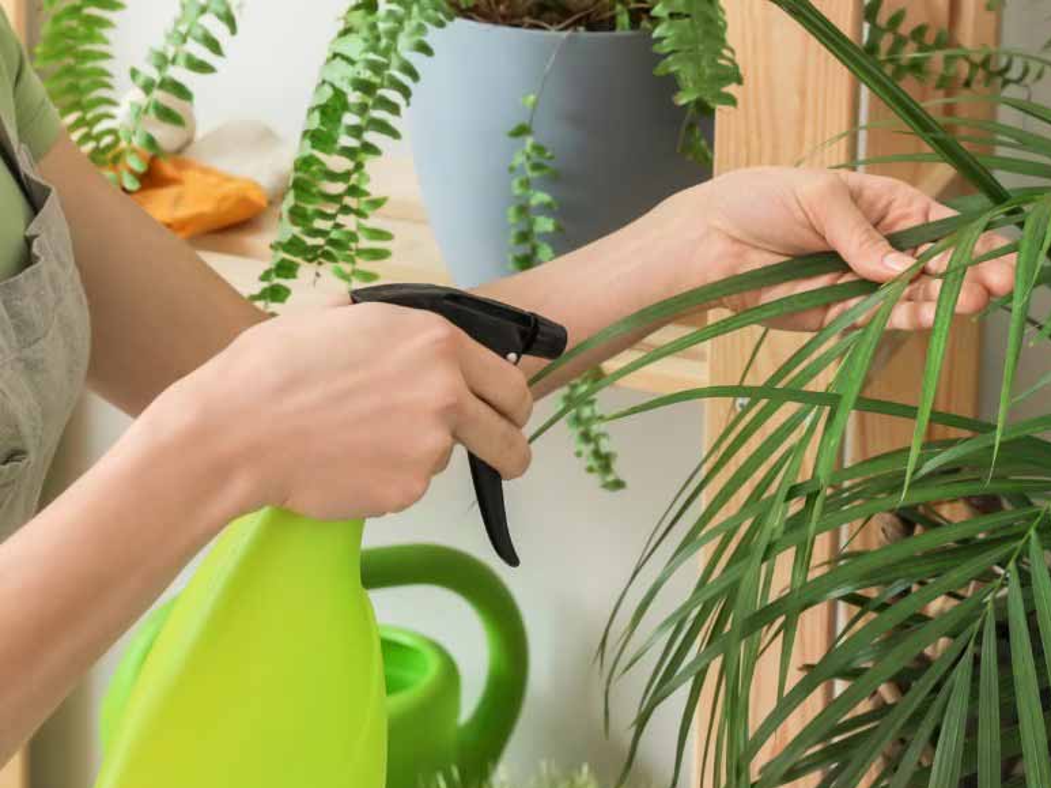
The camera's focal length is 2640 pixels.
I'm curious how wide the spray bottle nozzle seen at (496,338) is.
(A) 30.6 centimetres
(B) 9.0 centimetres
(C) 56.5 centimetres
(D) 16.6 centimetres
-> B
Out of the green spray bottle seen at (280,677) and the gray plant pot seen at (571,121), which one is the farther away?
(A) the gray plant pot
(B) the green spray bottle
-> A
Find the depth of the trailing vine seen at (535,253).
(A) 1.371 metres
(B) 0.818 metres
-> A
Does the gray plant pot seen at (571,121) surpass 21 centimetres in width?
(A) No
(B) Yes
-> A
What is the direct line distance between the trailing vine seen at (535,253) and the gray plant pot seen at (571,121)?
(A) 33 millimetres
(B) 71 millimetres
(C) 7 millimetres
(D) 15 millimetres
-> B
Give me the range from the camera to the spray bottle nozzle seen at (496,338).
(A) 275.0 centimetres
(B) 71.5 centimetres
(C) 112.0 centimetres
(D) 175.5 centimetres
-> C
